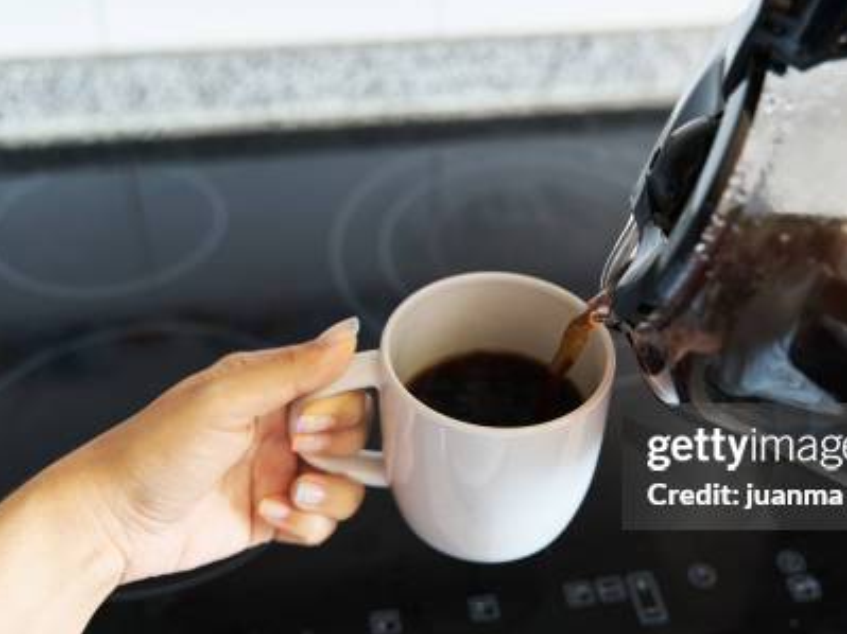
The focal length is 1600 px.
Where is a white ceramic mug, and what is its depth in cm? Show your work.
Pixel: (478, 459)
Opposite edges: (478, 274), (480, 560)
Apparent size = sqrt((480 - 478)^2 + (560 - 274)^2) = 286 px
Real size ≈ 10.8 cm
Depth = focal length * real size / apparent size = 1600 * 10.8 / 286 = 60.4 cm
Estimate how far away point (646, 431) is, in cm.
69.7
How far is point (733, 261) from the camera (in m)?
0.501
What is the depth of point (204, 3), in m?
0.789
